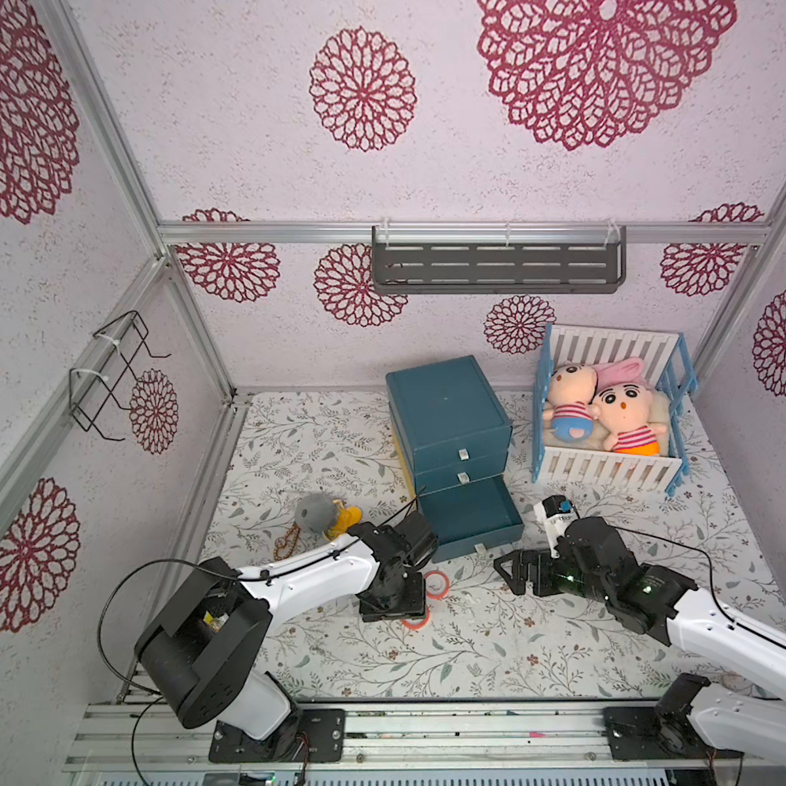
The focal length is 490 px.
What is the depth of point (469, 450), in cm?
87.4
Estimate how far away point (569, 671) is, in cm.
82.3
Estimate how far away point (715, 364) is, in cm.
118.2
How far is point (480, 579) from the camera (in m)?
0.93
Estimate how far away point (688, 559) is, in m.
0.95
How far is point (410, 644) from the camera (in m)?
0.85
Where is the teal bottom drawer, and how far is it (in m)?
(483, 504), 1.022 m
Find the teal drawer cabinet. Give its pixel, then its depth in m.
(454, 429), 0.869 m
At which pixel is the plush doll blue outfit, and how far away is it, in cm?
(572, 388), 104.7 cm
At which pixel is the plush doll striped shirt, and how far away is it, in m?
(623, 409), 1.007 m
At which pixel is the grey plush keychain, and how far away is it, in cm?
(315, 513), 92.9 cm
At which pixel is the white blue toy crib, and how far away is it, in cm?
(667, 361), 110.3 cm
